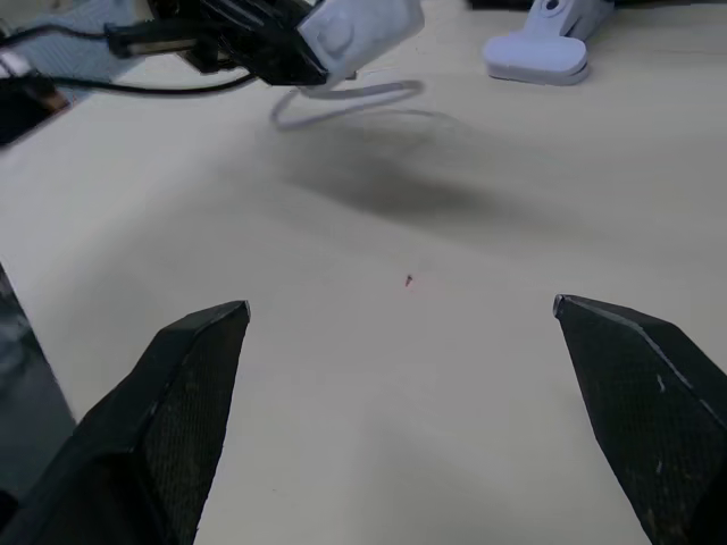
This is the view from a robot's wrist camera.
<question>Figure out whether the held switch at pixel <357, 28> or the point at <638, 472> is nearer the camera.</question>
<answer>point at <638, 472></answer>
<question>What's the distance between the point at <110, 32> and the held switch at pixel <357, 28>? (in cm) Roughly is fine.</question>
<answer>12</answer>
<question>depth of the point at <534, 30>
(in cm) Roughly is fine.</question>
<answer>30</answer>
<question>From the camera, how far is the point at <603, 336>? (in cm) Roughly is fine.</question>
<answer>8</answer>
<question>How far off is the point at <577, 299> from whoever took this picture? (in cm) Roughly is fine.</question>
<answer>10</answer>
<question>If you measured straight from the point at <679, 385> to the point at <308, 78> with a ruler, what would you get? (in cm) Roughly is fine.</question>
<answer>18</answer>
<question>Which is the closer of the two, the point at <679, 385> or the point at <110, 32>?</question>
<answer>point at <679, 385></answer>
